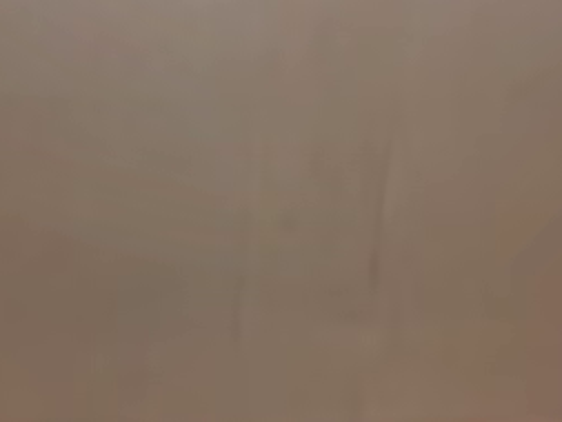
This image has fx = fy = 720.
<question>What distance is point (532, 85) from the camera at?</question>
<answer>0.744m.</answer>
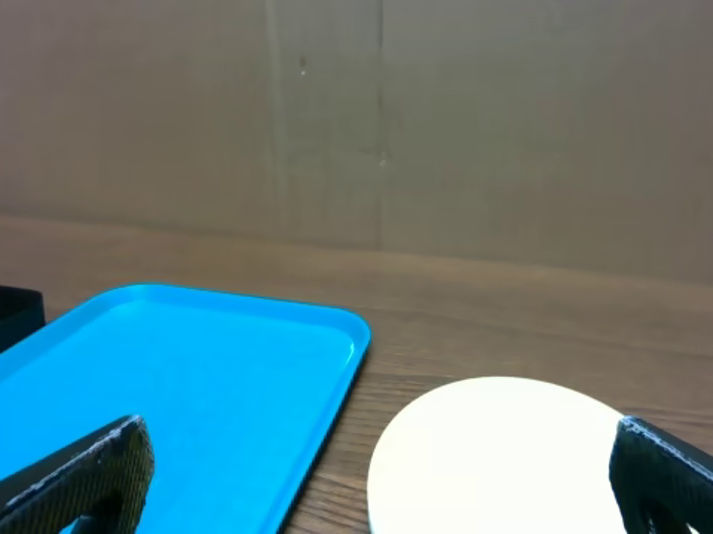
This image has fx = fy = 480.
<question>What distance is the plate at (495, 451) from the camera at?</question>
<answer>0.321m.</answer>
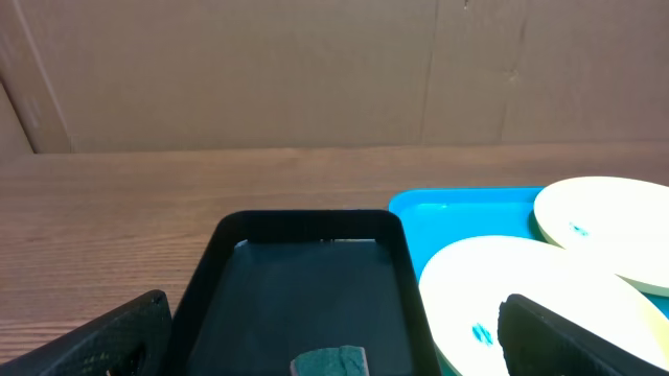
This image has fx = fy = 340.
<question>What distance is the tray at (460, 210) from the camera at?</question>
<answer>0.429m.</answer>
